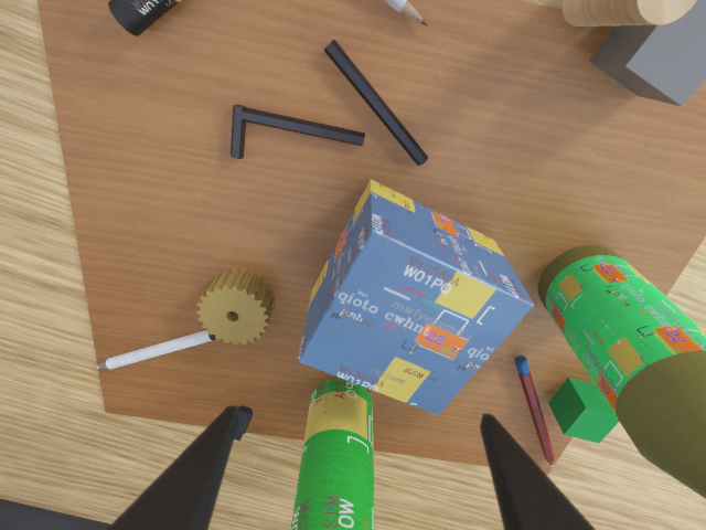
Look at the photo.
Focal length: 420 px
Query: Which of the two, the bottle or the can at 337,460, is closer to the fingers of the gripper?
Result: The bottle.
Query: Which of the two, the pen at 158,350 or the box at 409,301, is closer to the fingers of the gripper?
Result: The box.
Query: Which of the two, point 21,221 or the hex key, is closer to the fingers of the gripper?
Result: The hex key.
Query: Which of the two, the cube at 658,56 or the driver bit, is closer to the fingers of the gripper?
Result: The driver bit.
